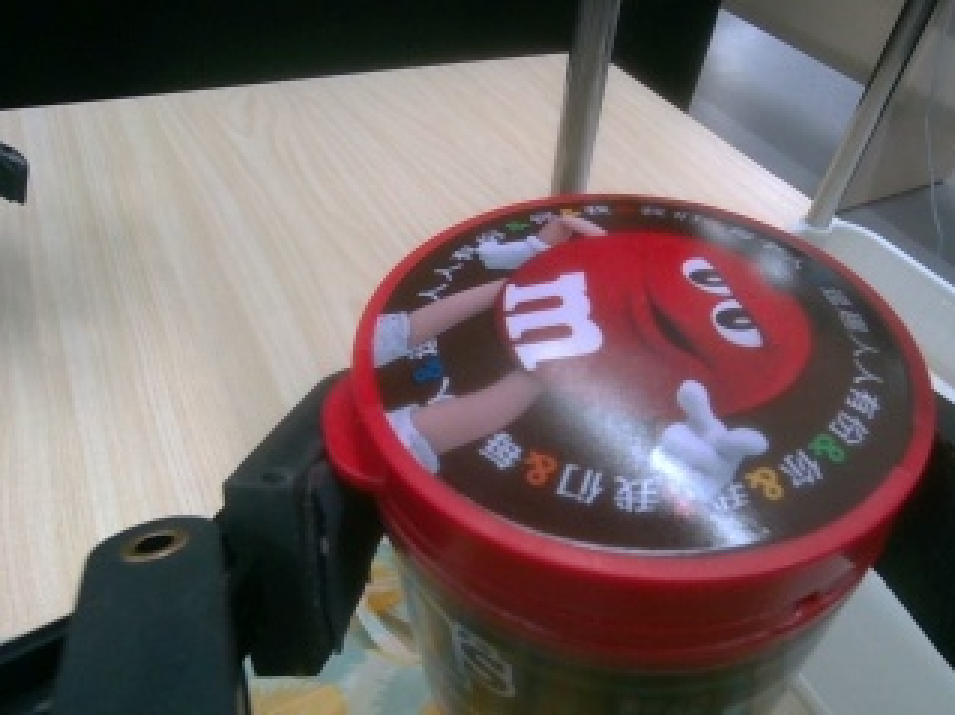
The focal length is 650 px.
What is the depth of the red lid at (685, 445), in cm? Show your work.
Real span ≈ 6.2 cm
Edges: (367, 316), (885, 527)
Apparent span = sqrt((885 - 367)^2 + (527 - 316)^2) = 559 px
Depth = focal length * real span / apparent span = 650 * 6.2 / 559 = 7.2 cm
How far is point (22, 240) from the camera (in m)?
0.36
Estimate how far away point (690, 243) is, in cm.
9.4
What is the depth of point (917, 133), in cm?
171.5
